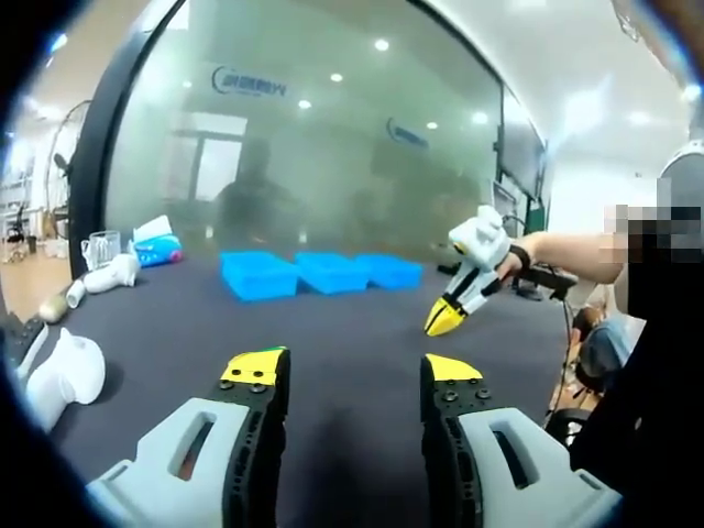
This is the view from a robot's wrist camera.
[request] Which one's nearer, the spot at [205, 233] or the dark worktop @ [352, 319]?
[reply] the dark worktop @ [352, 319]
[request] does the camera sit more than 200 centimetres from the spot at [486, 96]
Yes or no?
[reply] no
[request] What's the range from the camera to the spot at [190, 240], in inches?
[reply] 20.3 inches
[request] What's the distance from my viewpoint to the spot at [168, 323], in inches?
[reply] 9.7 inches
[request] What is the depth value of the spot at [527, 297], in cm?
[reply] 59.8 centimetres
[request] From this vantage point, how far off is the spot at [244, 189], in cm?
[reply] 57.7 centimetres
